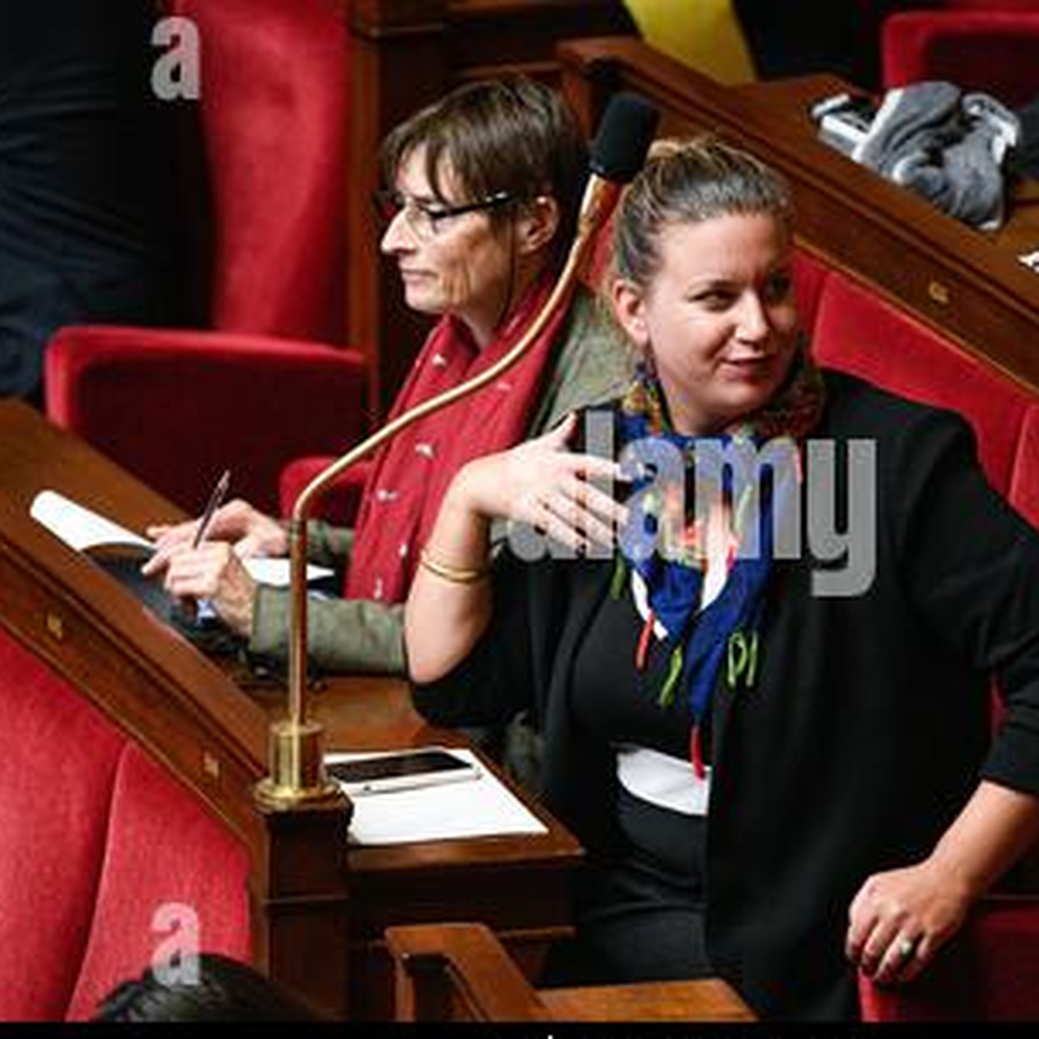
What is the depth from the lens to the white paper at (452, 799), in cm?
1370.2
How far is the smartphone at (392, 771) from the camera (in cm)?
1378.1
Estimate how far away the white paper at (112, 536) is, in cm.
1438.0
